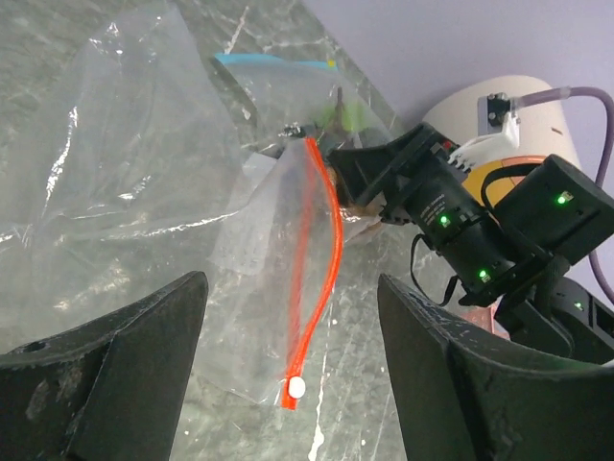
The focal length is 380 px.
Operator: Between point <159, 69> and point <321, 187>, what's the distance? In inches, please.
Robot: Measured point to point, point <159, 69> and point <321, 187> are 8 inches apart.
Operator: distance from point <194, 79> to point <410, 216>? In inches, please.
Robot: Straight-line distance, point <194, 79> to point <410, 216>: 10 inches.
Operator: Estimate the true distance between point <401, 55> and point <41, 230>. In inches, please.
Robot: The estimated distance from point <41, 230> to point <401, 55> is 23 inches.
Operator: Given point <321, 187> and point <159, 69>, return the one closer to the camera.
Robot: The nearer to the camera, of point <321, 187> and point <159, 69>, is point <159, 69>.
Operator: What's the depth of point <194, 79> in this frame? In inches, please.
Robot: From the lens, point <194, 79> is about 15 inches away.
Operator: closer one? point <410, 216> / point <401, 55>
Robot: Looking at point <410, 216> and point <401, 55>, what sits nearer the lens is point <410, 216>.
